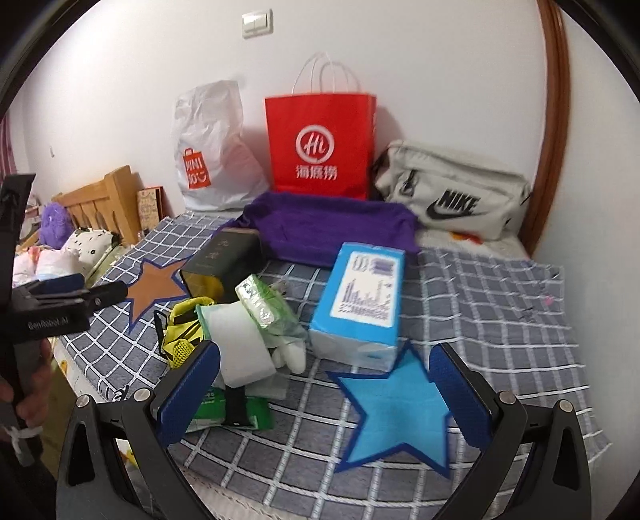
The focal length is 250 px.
**If you read the image row by row starting at the top edge, which of the green packet located at (210, 414) or the blue tissue pack comes up first?**
the blue tissue pack

**If someone who confuses left with right were asked to point at the object on the right here, which would they point at, the blue tissue pack or the green packet located at (210, 414)?**
the green packet

**Standing equally far from each, which of the blue tissue pack or the grey Nike bag located at (459, 192) would call for the shorter focal length to fill the shot?**
the grey Nike bag

**If the blue star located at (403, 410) and the green packet located at (210, 414) were packed into a tray keeping their left-to-right order from the photo, which end would the blue star go in, left or right?**
right

**If the photo were read like a map with north at the top, which of the green packet located at (210, 414) or the blue tissue pack would be further south?**
the green packet

